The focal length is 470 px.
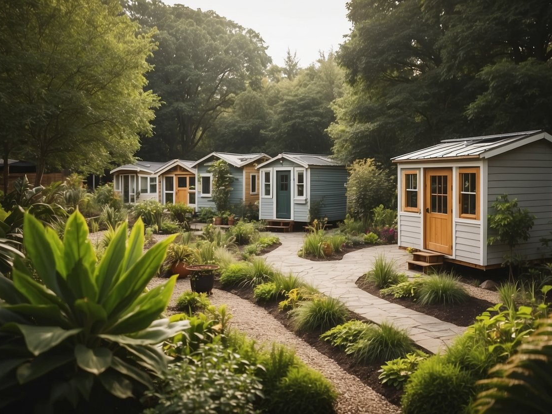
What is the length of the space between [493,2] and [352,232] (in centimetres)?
928

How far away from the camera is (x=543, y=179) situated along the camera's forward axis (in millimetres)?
9661

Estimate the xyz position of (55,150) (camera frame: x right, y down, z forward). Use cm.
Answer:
(-711, -182, 1527)

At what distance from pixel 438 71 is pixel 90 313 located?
57.5ft

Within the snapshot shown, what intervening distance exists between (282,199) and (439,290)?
12425 mm

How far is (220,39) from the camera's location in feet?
120

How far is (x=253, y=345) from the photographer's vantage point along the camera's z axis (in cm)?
426

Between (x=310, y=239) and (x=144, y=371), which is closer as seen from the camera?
(x=144, y=371)

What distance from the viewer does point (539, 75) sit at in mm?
13676

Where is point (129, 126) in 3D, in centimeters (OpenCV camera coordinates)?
(-474, -260, 1529)

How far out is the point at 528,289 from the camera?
7840 mm

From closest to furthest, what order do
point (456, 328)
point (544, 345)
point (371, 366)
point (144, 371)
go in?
1. point (544, 345)
2. point (144, 371)
3. point (371, 366)
4. point (456, 328)

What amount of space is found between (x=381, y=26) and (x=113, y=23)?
10.3m

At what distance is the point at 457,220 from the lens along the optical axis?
955cm

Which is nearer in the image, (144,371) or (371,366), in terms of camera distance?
(144,371)

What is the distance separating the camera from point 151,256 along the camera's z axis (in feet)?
10.5

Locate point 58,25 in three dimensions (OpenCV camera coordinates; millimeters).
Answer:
(-6446, -5390, 14097)

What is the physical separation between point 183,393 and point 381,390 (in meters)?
2.47

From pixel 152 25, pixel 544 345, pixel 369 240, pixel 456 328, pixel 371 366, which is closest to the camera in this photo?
pixel 544 345

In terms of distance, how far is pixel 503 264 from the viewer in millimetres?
8983

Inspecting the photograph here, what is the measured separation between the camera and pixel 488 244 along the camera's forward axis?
890 centimetres

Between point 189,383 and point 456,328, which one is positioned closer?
point 189,383

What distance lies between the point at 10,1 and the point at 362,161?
1207 cm
